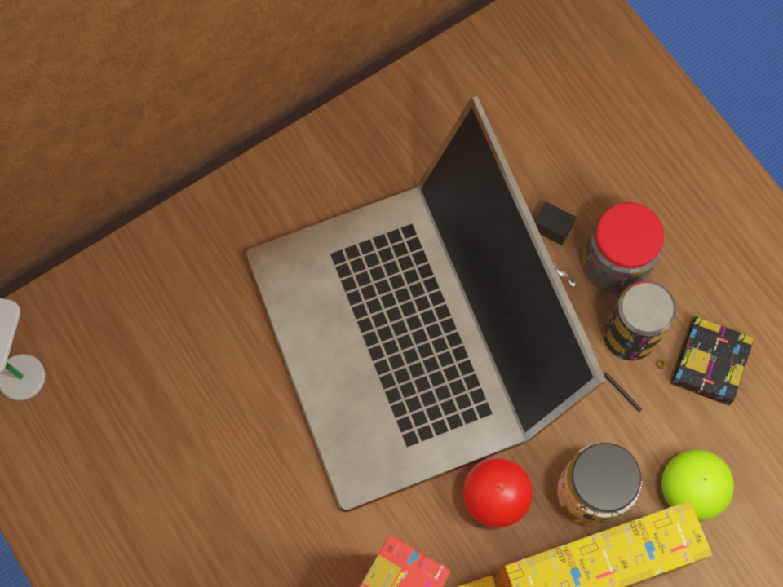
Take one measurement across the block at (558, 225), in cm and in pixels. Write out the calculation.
Real size ≈ 4.4 cm
Edge pixels: (538, 216), (570, 231)
Apparent size = √((570 - 538)² + (231 - 216)²) = 35 px
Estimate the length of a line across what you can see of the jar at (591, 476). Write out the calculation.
Real size ≈ 8.0 cm
Edge pixels: (572, 458), (625, 510)
Apparent size = √((625 - 572)² + (510 - 458)²) = 74 px
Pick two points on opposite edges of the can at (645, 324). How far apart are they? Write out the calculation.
Real size ≈ 6.3 cm
Edge pixels: (615, 306), (663, 335)
Apparent size = √((663 - 615)² + (335 - 306)²) = 56 px
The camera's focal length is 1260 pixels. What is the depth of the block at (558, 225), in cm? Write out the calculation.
Depth = focal length · real size / apparent size = 1260 · 4.4 / 35 = 158.4 cm
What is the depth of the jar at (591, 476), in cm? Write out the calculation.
Depth = focal length · real size / apparent size = 1260 · 8.0 / 74 = 136.2 cm
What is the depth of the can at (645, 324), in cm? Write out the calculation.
Depth = focal length · real size / apparent size = 1260 · 6.3 / 56 = 141.8 cm
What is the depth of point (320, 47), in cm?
159.0
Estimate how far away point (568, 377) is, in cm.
137.1
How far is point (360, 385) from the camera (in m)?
1.53
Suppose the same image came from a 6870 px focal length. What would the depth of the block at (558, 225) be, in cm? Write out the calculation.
Depth = focal length · real size / apparent size = 6870 · 4.4 / 35 = 863.7 cm
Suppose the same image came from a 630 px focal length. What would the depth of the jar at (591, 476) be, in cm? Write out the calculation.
Depth = focal length · real size / apparent size = 630 · 8.0 / 74 = 68.1 cm
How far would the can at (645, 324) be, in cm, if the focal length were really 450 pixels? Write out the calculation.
Depth = focal length · real size / apparent size = 450 · 6.3 / 56 = 50.6 cm
